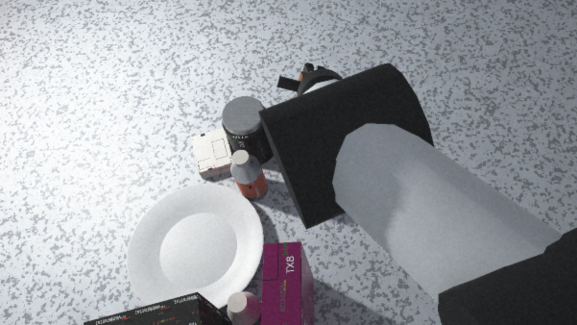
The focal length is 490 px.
When the bottle at column 245, row 312 and the plate at column 195, row 245 are compared by distance to the camera, the closer is the bottle.
Between point column 152, row 96 and point column 399, row 95, the greater distance from the camera belongs to point column 152, row 96.
Comparing point column 102, row 176 with point column 451, row 222, the object at greater depth is point column 102, row 176.
Point column 4, row 187 and the bottle at column 245, row 312 are 64 centimeters apart.
